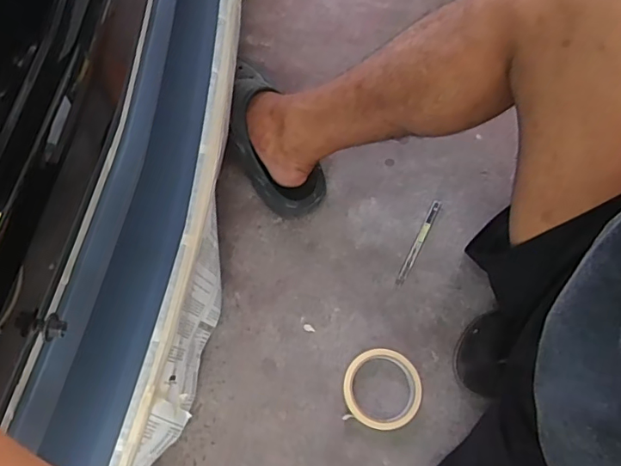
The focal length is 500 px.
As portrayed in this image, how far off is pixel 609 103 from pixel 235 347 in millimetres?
500

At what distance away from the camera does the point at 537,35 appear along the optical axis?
0.451 metres

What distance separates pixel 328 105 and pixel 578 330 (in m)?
0.373

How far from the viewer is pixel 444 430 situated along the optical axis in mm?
632

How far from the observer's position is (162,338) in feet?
1.511

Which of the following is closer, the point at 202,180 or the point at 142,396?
the point at 142,396

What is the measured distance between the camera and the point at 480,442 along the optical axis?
0.582 m

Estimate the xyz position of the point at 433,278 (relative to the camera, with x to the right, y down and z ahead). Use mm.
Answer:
(171, 62, 689)

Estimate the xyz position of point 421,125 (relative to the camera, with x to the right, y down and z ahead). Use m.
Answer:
(0.125, -0.120, 0.559)

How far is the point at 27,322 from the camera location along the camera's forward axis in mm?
250

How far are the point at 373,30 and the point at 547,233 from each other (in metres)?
0.485

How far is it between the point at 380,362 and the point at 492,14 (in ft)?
1.399

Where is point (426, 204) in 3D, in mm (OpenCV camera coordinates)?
(169, -42, 730)

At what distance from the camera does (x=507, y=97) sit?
529mm

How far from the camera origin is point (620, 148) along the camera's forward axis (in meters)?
0.460

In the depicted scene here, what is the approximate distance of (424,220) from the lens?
724 mm

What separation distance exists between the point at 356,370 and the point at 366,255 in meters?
0.160

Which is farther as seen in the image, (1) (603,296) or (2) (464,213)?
(2) (464,213)

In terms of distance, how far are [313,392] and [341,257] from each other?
0.185 metres

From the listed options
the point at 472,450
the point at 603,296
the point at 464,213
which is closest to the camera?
the point at 603,296

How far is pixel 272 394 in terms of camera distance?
0.639 m

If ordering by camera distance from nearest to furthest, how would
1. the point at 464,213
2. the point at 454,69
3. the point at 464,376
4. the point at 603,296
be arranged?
the point at 603,296, the point at 454,69, the point at 464,376, the point at 464,213

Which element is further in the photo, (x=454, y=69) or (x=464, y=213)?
(x=464, y=213)
